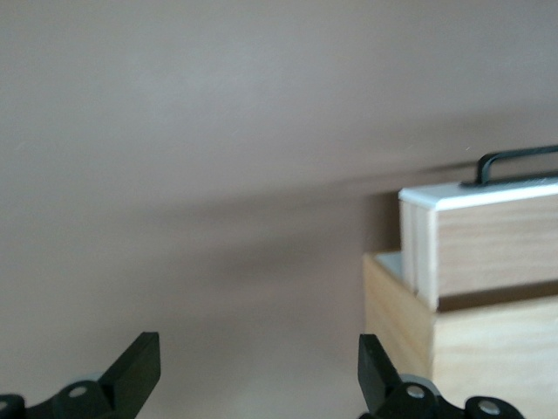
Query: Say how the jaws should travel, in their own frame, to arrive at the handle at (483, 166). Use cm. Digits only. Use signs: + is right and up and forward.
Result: (+23.5, +9.6, +21.9)
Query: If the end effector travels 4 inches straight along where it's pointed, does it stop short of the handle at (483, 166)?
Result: Yes.
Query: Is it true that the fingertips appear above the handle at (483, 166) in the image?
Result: No.
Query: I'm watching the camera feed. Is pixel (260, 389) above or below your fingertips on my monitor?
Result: Below.
